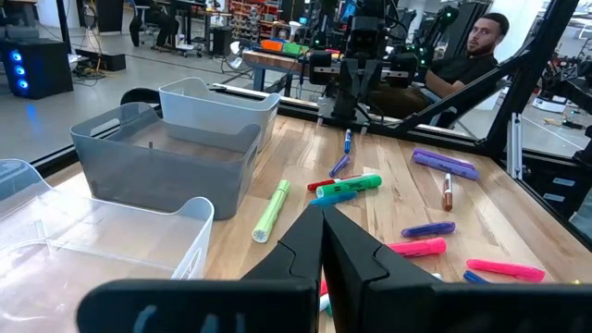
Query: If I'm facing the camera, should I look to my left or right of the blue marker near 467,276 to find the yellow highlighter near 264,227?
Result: Right
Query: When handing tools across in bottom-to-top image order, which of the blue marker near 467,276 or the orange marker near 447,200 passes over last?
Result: The orange marker
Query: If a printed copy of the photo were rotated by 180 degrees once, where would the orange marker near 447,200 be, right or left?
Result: Left
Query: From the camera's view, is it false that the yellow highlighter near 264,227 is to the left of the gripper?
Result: No
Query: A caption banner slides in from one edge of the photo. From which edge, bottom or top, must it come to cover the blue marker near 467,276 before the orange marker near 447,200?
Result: Bottom
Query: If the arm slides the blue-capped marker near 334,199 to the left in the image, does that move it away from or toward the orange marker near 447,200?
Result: Away from
